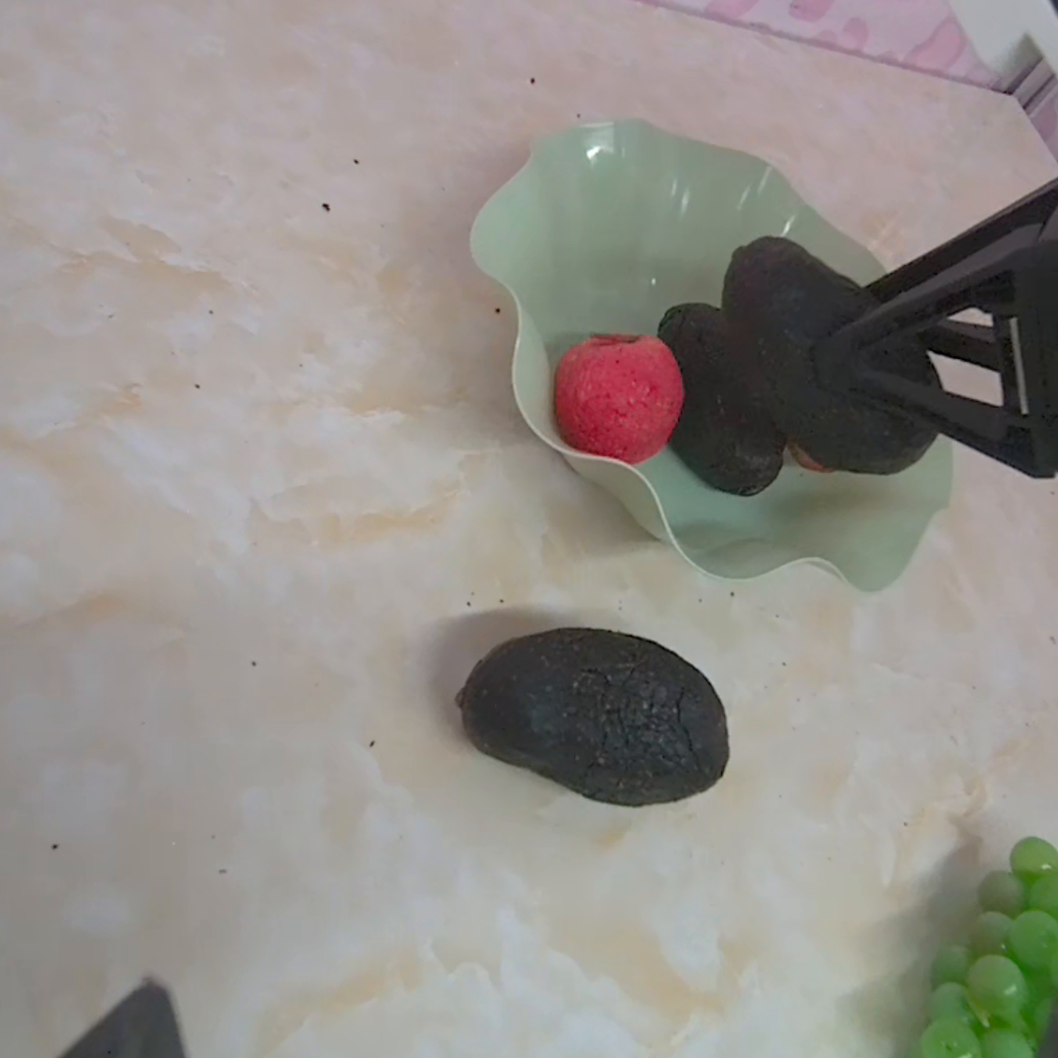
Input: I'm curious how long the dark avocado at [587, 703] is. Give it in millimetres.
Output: About 86 millimetres.
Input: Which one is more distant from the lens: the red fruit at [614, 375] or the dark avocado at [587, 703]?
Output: The red fruit.
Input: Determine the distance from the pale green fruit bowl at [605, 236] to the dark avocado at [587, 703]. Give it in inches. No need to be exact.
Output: About 9 inches.
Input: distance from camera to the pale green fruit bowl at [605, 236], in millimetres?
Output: About 435 millimetres.
